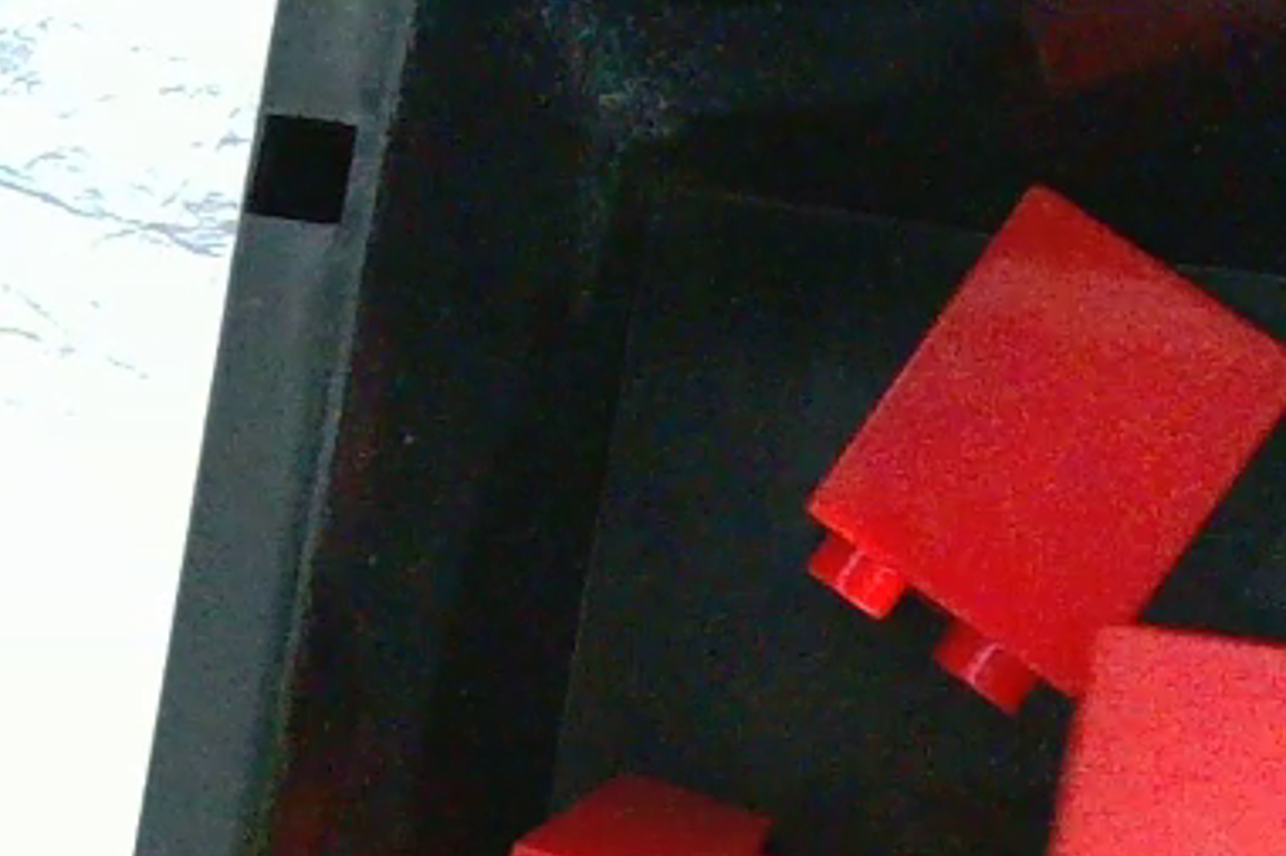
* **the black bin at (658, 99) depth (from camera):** 13 centimeters
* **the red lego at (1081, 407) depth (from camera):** 12 centimeters
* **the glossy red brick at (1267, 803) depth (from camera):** 12 centimeters
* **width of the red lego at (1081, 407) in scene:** 3 centimeters
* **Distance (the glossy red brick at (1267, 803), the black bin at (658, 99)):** 9 centimeters
